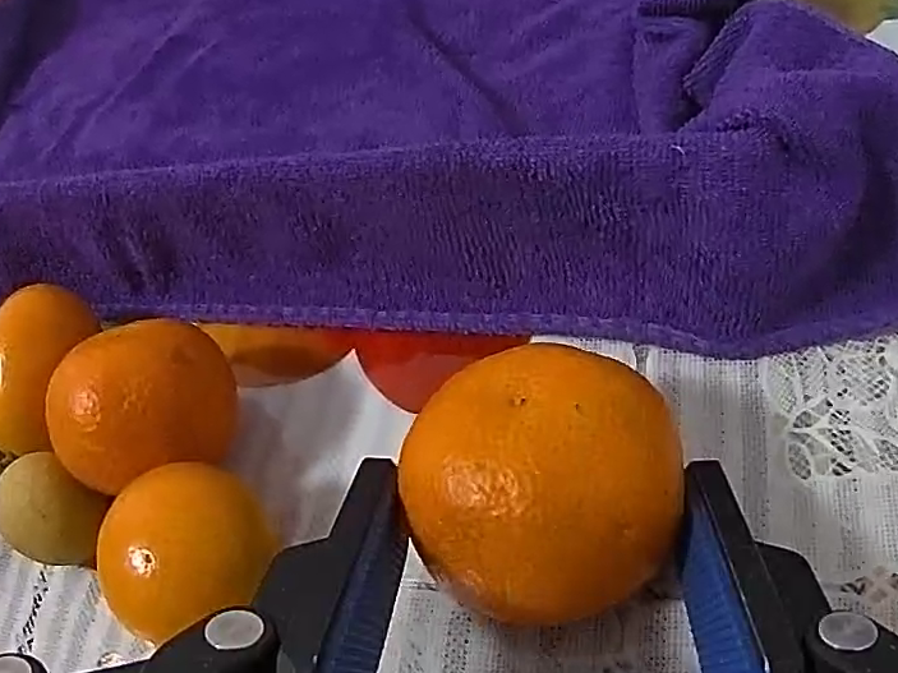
Input: In this image, is the biggest orange at pixel (542, 462) narrower than 10 cm?
Output: Yes
Input: From the camera, how far is the purple towel?
Output: ~20.7 cm
